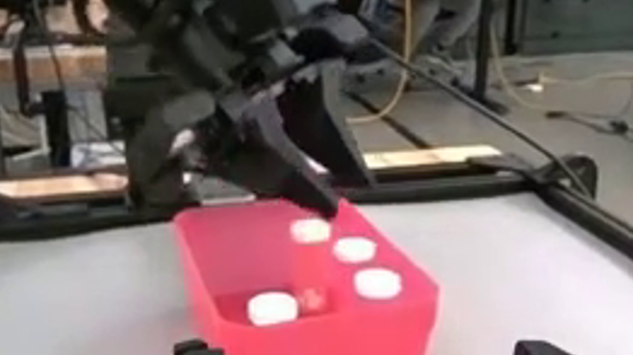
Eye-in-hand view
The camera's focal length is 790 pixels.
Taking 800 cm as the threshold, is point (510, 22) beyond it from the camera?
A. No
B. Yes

A

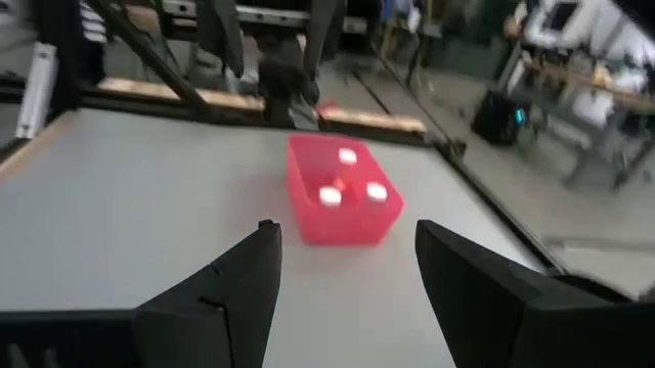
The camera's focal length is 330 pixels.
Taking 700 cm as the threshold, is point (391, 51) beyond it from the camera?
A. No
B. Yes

A

